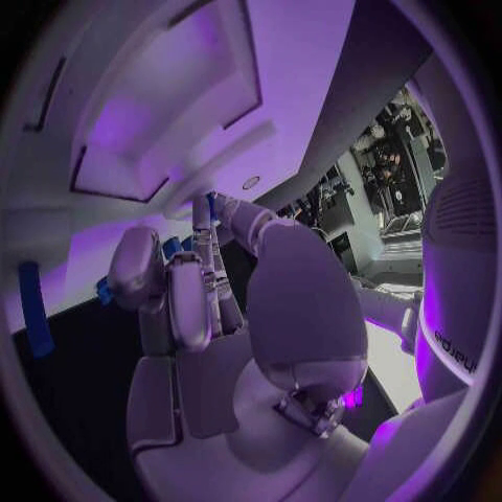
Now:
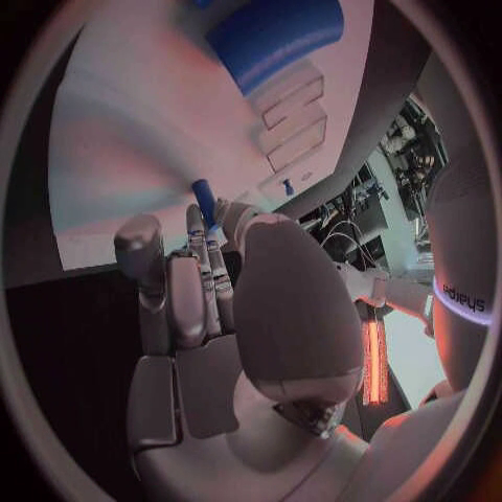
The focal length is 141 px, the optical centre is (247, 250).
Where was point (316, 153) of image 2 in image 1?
[263, 142]
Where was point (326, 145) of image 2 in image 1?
[284, 128]
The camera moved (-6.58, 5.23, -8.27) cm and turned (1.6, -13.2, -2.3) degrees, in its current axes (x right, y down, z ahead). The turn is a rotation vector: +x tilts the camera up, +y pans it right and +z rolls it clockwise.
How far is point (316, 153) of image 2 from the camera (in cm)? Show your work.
Match in image 1: (263, 142)
Lens distortion: too large to triangulate
Depth by eye ≈ 18.0 cm
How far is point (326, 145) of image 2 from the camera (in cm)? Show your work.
Match in image 1: (284, 128)
Lens distortion: too large to triangulate
Depth by eye ≈ 17.3 cm
